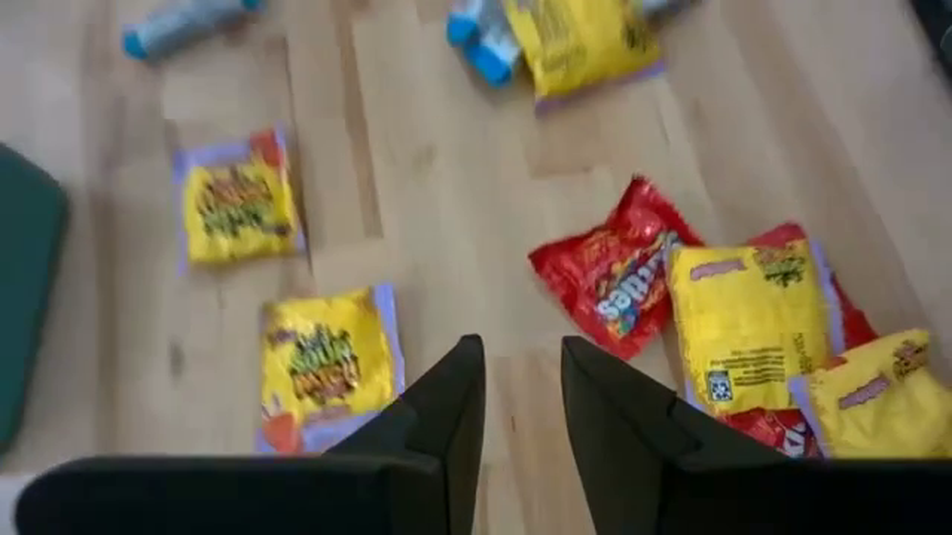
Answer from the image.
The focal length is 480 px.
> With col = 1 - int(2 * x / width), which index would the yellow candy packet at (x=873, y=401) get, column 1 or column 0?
column 0
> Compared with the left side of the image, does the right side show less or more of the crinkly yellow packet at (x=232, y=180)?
less
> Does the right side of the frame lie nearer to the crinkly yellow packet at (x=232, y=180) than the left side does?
no
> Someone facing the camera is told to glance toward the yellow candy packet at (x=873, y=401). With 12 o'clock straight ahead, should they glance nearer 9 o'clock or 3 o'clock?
9 o'clock
